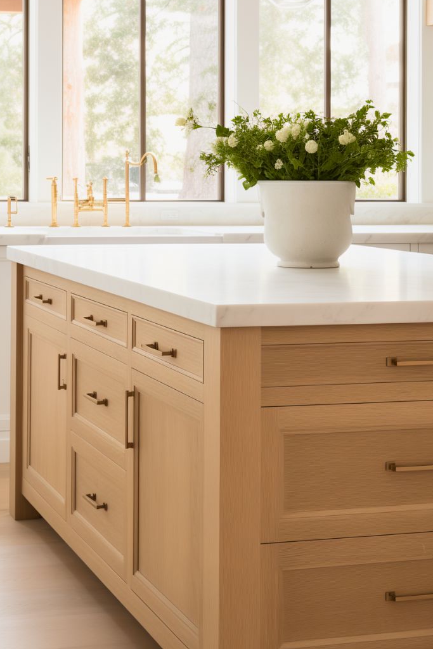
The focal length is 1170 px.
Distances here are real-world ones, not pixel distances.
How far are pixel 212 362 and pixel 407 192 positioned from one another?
14.4 ft

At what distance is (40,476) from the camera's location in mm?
3721

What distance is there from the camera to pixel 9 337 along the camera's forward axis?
15.4ft

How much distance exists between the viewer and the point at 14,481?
402 centimetres

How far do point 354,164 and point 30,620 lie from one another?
1.44 meters

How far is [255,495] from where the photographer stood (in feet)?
7.20

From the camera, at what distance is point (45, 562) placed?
11.6ft

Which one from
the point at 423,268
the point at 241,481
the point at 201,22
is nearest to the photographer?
the point at 241,481

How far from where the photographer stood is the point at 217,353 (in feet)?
7.08

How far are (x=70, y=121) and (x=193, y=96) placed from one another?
3.37 ft

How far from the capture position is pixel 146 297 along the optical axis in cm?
250

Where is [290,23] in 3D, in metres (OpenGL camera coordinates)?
(0.48, 1.95, -7.49)

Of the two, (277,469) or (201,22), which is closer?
(277,469)

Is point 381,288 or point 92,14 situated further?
point 92,14

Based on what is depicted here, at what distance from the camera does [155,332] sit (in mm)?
2554

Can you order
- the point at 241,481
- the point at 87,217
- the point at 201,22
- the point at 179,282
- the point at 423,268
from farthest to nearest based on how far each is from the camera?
the point at 201,22
the point at 87,217
the point at 423,268
the point at 179,282
the point at 241,481

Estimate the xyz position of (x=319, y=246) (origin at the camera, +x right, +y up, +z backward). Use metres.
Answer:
(0.27, 0.20, -3.03)

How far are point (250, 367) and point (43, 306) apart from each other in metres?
1.60

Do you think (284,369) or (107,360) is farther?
(107,360)

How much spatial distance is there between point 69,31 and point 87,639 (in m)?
5.96

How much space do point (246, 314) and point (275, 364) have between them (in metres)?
0.13

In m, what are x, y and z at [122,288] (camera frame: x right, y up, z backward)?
(-0.22, 0.08, -2.68)

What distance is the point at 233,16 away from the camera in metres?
5.93
